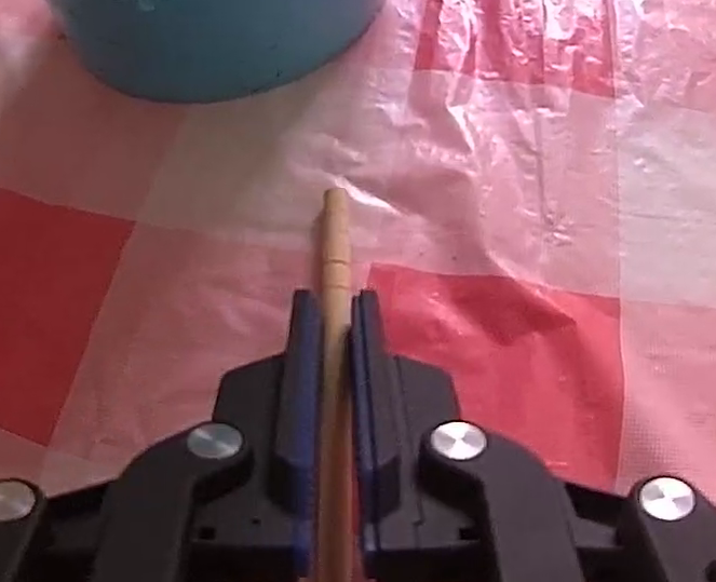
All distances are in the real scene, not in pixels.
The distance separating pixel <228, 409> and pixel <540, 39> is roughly 13.1 cm.
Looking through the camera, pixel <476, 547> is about 7.2 cm away.
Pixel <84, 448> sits 12.3 cm from the camera.
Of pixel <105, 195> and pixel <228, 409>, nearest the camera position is pixel <228, 409>.
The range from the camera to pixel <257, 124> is 15.8 cm.
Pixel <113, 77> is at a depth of 16.0 cm.
